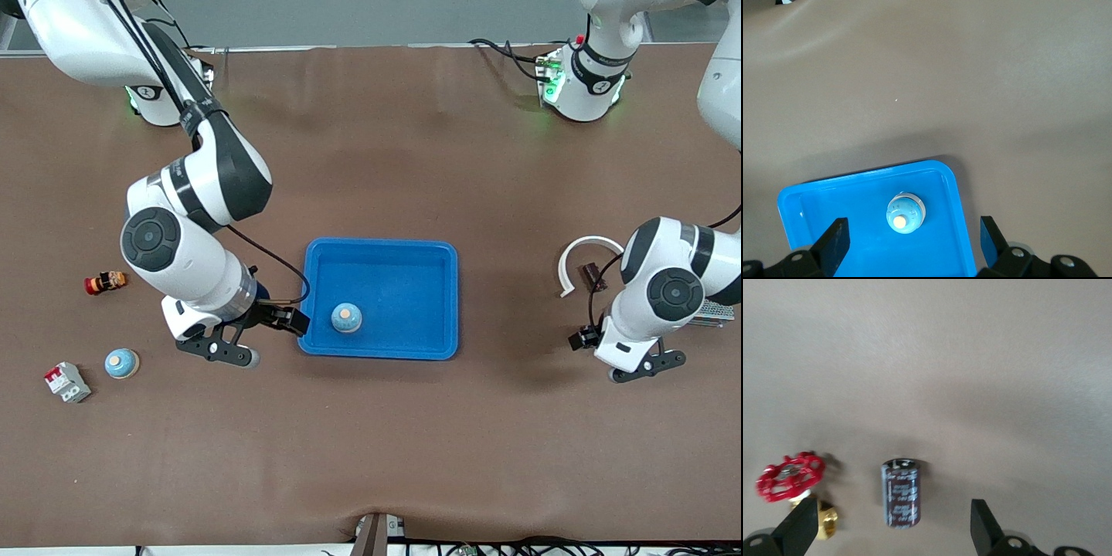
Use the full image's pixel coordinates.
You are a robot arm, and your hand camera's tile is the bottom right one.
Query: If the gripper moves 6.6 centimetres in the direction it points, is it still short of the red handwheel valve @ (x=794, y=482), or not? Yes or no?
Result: No.
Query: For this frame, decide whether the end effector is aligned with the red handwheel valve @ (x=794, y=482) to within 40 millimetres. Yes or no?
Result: No.
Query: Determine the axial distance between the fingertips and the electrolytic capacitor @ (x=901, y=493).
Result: 2.9 centimetres.
